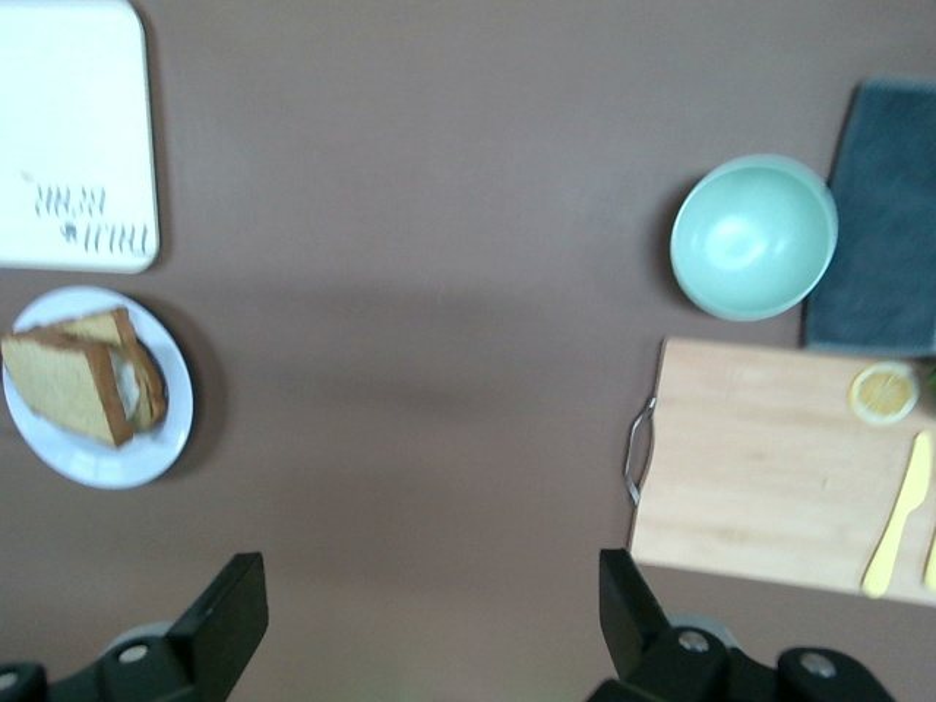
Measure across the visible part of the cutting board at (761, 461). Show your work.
Real span: about 23.6 cm
Edge pixels: (654, 445), (900, 482)
Apparent span = sqrt((900 - 654)^2 + (482 - 445)^2) = 249 px
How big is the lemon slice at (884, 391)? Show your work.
Real span: about 6.2 cm
Edge pixels: (860, 416), (910, 367)
Apparent span = sqrt((910 - 860)^2 + (416 - 367)^2) = 70 px
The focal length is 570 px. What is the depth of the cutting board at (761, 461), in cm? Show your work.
Depth = focal length * real span / apparent span = 570 * 23.6 / 249 = 54.0 cm
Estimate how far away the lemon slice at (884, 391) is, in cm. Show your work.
Depth = focal length * real span / apparent span = 570 * 6.2 / 70 = 50.5 cm
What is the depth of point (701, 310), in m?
0.54
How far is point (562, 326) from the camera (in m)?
0.56
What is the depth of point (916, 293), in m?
0.52
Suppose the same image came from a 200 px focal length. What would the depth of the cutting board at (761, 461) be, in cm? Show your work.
Depth = focal length * real span / apparent span = 200 * 23.6 / 249 = 19.0 cm
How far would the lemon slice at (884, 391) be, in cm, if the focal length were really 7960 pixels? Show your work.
Depth = focal length * real span / apparent span = 7960 * 6.2 / 70 = 705.0 cm
